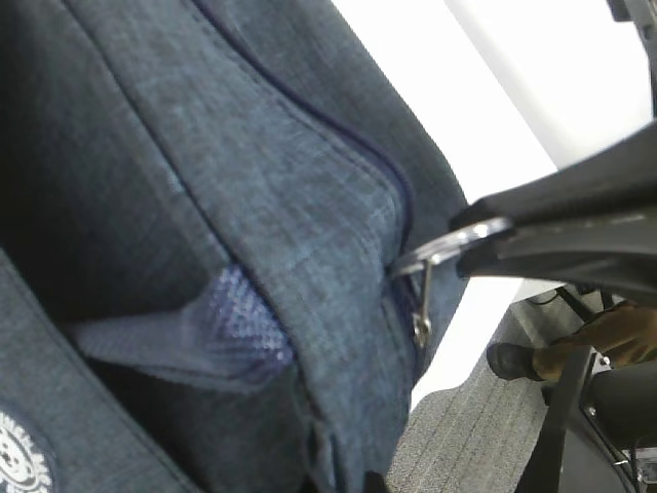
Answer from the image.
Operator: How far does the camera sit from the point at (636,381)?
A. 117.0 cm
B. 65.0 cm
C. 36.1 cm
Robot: C.
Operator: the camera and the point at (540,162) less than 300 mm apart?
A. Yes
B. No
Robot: B.
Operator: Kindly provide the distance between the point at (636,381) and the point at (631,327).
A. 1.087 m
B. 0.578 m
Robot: A.
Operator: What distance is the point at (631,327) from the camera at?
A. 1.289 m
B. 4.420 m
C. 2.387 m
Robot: A.
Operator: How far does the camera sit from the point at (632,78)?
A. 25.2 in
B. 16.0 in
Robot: A.
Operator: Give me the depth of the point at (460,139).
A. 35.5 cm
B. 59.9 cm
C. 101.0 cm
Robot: B.
